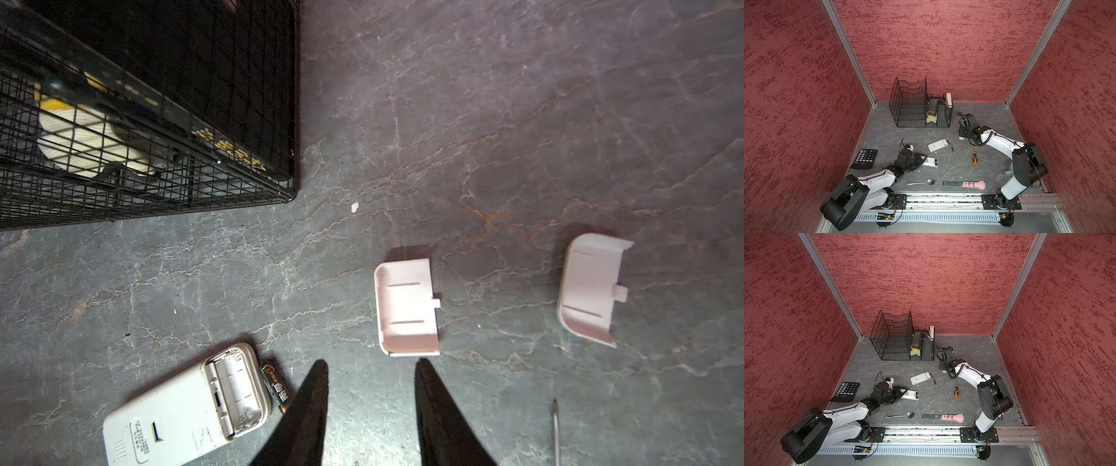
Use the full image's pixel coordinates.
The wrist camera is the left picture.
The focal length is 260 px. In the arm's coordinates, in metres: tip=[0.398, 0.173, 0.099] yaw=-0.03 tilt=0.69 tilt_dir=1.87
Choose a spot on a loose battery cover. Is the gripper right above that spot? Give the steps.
Loose battery cover: pixel (406, 309)
Going straight down, the gripper lands at: (396, 330)
Gap right in the image: about 0.007 m
Gap up in the image: about 0.013 m
Image right, in the arm's axes = (cos(yaw), sin(yaw)) = (cos(-0.03), sin(-0.03)) = (1.000, -0.030)
Image up, in the arm's axes = (-sin(yaw), cos(yaw)) = (0.030, 1.000)
Move = gap right * image right + gap up * image up = 0.007 * (1.000, -0.030) + 0.013 * (0.030, 1.000) = (0.007, 0.013) m
Target = tip + move = (0.398, 0.173) + (0.007, 0.013) = (0.405, 0.186) m
Distance to move = sqrt(0.007^2 + 0.013^2) = 0.015 m
Lined up (within 0.02 m)? 0.015 < 0.02, so yes
